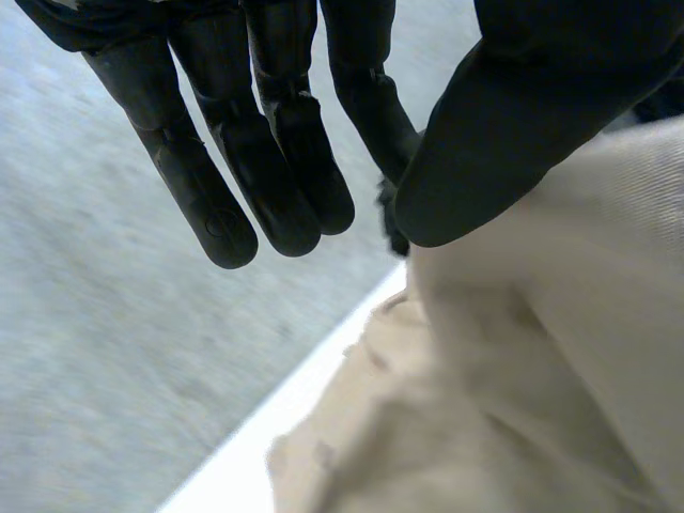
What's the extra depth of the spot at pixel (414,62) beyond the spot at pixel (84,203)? Roughly 40.9 cm
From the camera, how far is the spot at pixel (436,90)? Roughly 107.6 cm
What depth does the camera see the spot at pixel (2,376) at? Roughly 56.0 cm
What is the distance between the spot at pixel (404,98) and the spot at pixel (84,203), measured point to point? Roughly 72.8 cm
